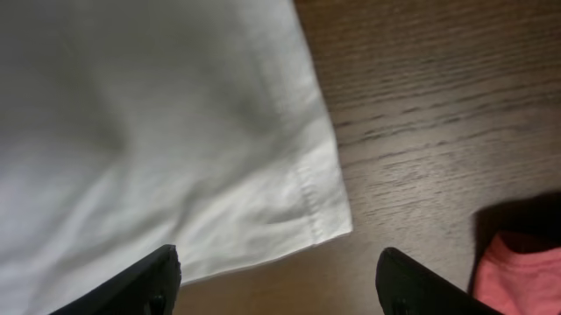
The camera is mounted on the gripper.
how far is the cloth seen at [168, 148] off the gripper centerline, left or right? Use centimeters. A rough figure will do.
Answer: left 5
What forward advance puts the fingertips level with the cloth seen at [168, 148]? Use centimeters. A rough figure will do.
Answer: 4
